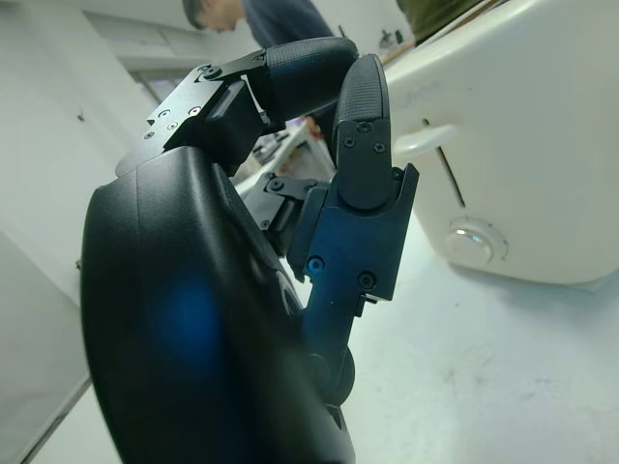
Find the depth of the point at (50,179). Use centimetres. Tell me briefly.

About 162.4 cm.

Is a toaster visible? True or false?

true

